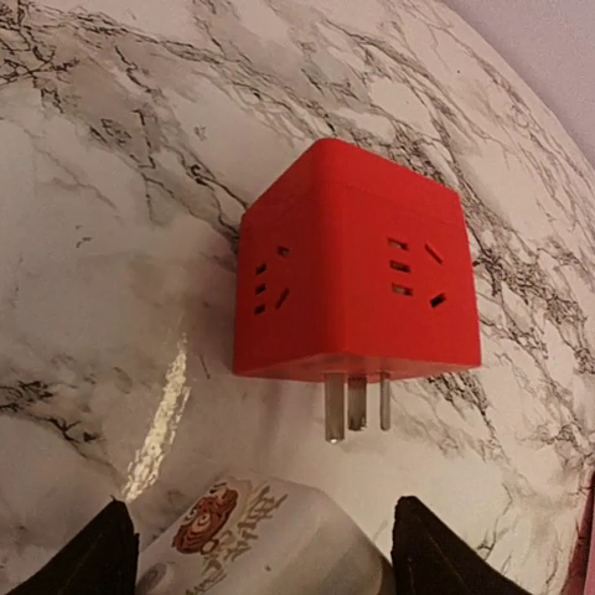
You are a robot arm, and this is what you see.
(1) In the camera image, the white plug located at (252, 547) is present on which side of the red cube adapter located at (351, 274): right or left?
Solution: Left.
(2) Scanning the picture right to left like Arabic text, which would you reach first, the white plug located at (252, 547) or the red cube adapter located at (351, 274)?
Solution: The red cube adapter.
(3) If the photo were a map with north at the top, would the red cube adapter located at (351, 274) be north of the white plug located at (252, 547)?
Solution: Yes.
